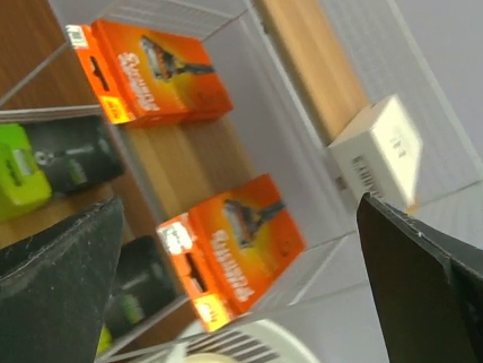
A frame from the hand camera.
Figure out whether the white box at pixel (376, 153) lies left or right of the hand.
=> Right
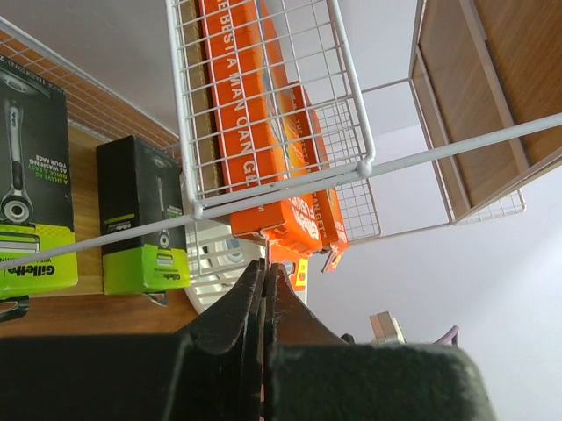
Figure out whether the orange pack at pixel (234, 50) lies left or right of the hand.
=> Left
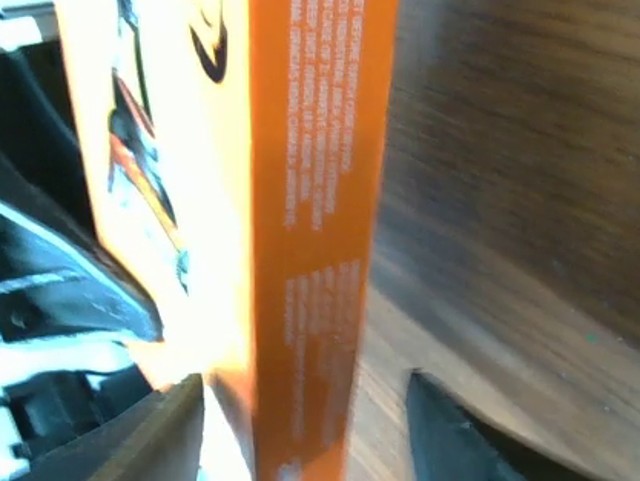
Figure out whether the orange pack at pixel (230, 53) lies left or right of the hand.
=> Left
